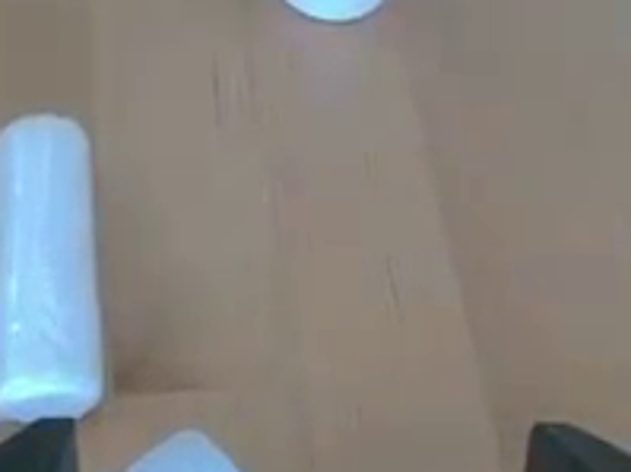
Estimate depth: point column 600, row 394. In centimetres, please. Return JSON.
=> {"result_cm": 27.2}
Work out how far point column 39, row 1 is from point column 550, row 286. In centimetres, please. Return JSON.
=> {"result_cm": 16.9}
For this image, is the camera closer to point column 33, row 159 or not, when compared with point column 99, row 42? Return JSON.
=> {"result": true}
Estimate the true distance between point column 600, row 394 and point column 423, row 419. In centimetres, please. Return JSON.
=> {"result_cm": 4.8}
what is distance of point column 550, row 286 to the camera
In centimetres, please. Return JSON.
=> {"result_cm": 28.8}
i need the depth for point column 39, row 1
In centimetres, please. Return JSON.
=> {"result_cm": 30.8}
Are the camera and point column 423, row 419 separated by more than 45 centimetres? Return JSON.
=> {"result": false}
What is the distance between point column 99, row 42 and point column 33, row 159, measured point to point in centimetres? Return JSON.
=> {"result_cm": 6.3}
